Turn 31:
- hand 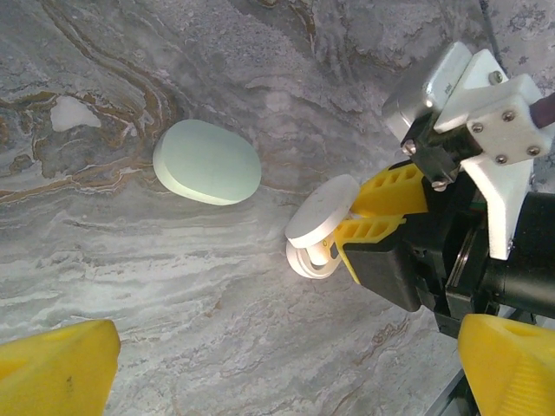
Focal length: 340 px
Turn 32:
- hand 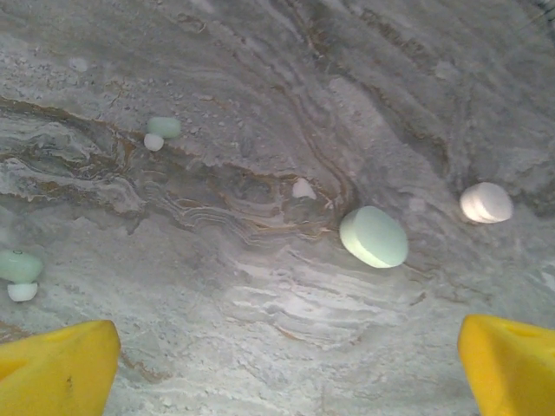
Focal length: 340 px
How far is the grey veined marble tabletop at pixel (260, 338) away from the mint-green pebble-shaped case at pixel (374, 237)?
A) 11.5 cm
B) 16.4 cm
A) 11.5 cm
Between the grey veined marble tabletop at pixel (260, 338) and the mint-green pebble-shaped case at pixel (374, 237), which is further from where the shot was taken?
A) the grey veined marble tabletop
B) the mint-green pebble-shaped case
B) the mint-green pebble-shaped case
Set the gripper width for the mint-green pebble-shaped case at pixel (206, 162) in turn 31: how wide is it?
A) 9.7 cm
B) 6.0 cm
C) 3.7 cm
B) 6.0 cm
